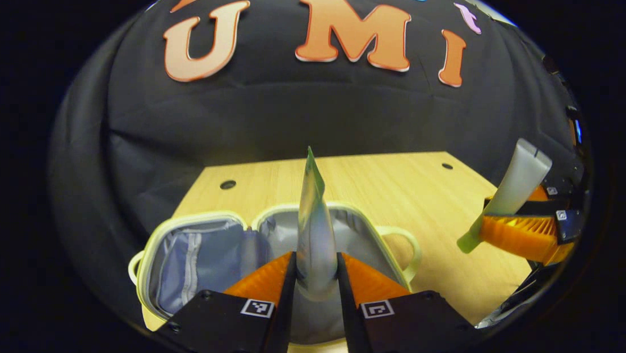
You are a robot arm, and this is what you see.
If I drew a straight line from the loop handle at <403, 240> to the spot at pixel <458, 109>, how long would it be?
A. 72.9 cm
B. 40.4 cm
A. 72.9 cm
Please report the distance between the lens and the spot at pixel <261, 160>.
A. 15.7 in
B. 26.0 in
B. 26.0 in
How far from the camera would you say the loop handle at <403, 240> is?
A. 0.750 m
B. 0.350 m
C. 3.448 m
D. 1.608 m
B. 0.350 m
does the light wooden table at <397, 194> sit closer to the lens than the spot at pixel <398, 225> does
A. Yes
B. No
B. No
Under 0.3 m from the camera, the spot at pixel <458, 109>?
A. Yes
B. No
B. No
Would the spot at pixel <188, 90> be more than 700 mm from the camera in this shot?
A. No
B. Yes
A. No
